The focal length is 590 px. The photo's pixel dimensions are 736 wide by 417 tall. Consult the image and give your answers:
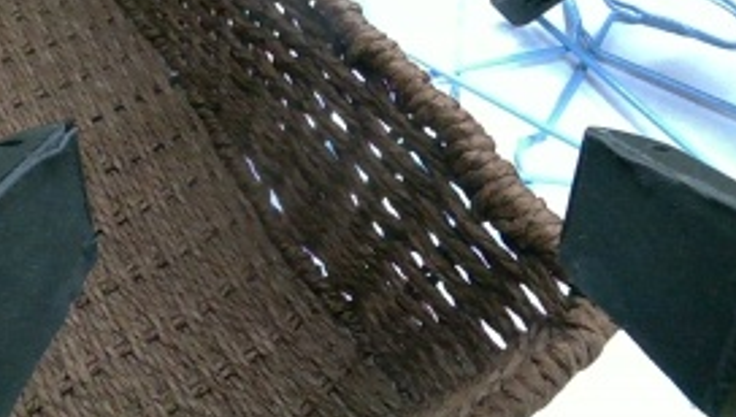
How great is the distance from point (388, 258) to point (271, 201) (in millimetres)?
74

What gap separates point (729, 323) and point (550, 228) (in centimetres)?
6.1

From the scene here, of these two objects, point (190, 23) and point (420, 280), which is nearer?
point (420, 280)

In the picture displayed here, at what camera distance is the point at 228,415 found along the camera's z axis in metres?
0.202

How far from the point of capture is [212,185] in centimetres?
24.8

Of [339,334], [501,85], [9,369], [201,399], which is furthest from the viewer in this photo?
[501,85]

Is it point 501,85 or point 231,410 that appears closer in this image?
point 231,410

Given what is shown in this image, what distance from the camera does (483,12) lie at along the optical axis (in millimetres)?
365

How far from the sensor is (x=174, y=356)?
207 mm

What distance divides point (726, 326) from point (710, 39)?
1.296ft

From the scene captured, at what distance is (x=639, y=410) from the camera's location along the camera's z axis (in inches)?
9.99

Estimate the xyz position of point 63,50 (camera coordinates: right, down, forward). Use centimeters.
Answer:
(-14.5, -7.6, 26.5)

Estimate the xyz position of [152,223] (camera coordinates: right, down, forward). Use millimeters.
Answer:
(-88, 6, 232)

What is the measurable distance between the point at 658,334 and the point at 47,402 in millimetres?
187

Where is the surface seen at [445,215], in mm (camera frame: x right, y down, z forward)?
(19, 2, 156)

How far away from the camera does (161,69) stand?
0.272m

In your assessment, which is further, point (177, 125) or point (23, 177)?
point (177, 125)

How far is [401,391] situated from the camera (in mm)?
220

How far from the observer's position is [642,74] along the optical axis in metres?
0.369

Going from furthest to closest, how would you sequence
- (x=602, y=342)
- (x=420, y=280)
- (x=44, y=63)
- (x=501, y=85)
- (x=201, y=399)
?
1. (x=501, y=85)
2. (x=44, y=63)
3. (x=201, y=399)
4. (x=420, y=280)
5. (x=602, y=342)

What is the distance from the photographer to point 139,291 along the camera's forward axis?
0.216 meters

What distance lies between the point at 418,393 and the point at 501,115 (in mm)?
169

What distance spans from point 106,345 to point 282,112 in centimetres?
10.5
